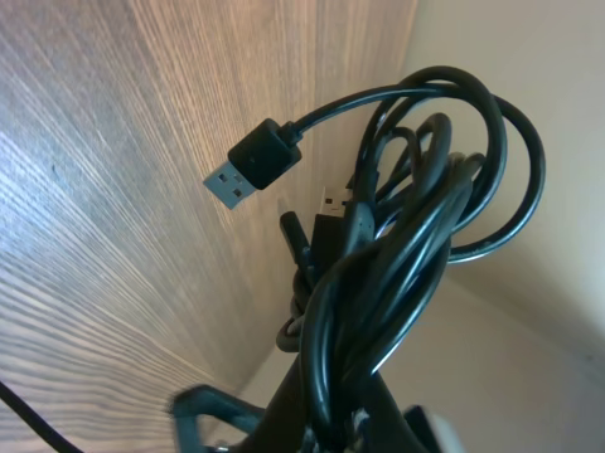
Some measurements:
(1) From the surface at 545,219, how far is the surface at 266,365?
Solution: 25.3 in
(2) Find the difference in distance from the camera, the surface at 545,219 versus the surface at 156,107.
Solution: 16.4 in
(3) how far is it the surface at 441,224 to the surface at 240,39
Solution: 9.2 in
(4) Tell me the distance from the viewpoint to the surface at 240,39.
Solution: 10.9 in
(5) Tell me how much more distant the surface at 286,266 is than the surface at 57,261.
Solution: 16.1 in
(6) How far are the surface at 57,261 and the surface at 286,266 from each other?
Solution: 16.9 in
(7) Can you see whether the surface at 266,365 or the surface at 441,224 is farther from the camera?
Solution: the surface at 266,365
